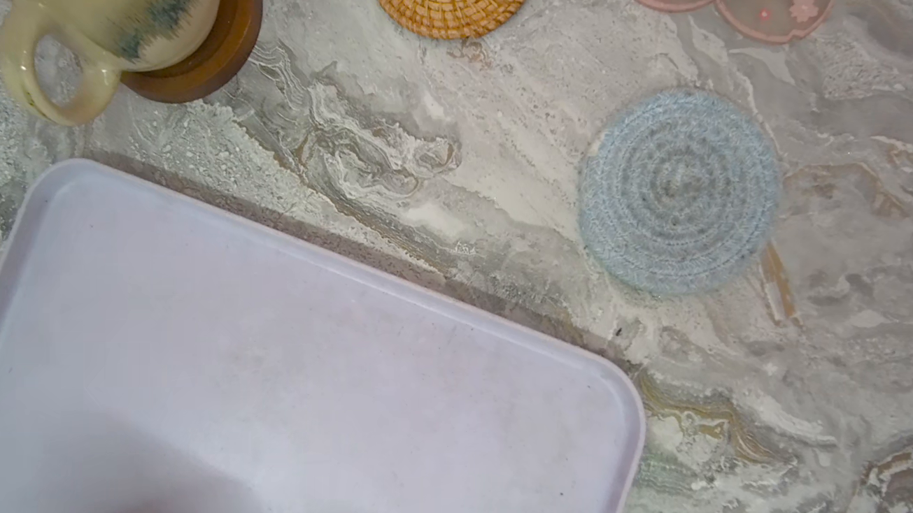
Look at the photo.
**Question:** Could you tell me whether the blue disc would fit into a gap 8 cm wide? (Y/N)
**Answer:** N

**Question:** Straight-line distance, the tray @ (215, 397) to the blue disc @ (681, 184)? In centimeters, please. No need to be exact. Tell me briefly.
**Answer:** Estimated: 29 cm.

